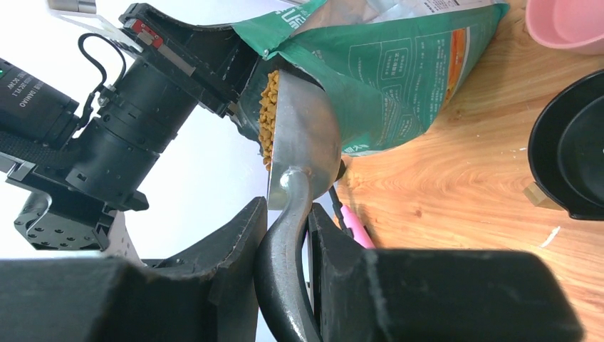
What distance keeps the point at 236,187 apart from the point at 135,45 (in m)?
0.64

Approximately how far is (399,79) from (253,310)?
0.28 metres

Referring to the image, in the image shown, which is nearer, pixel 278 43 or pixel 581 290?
pixel 278 43

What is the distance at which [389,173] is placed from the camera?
2.041ft

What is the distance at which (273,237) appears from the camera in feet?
0.36

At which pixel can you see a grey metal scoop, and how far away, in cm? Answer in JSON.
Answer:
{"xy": [303, 135], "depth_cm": 16.0}

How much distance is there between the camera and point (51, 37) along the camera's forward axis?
0.65 meters

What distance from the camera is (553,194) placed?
0.28m

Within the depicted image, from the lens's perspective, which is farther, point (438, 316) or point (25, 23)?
point (25, 23)

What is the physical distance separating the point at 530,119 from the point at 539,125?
77 mm

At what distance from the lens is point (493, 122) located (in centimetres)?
40.7

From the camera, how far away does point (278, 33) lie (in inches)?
10.29

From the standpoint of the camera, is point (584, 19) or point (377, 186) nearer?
point (584, 19)

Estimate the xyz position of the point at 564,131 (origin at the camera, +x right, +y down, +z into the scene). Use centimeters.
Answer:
(26.2, -3.7, 29.8)

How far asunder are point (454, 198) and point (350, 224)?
0.25 meters

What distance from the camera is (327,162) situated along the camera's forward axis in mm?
165

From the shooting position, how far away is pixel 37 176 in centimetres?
21.8

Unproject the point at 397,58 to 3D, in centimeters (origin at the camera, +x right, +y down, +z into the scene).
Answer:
(10.0, -11.2, 30.9)
